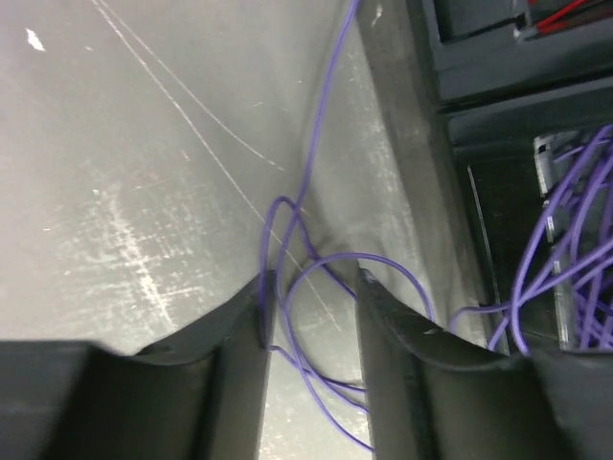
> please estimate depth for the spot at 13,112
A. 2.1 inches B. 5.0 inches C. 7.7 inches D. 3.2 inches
B. 5.0 inches
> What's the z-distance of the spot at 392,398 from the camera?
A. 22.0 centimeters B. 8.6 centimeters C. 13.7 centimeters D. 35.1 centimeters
B. 8.6 centimeters
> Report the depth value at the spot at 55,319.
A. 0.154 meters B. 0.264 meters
A. 0.154 meters
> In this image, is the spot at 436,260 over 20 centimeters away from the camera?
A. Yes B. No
B. No
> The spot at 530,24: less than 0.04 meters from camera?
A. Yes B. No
B. No
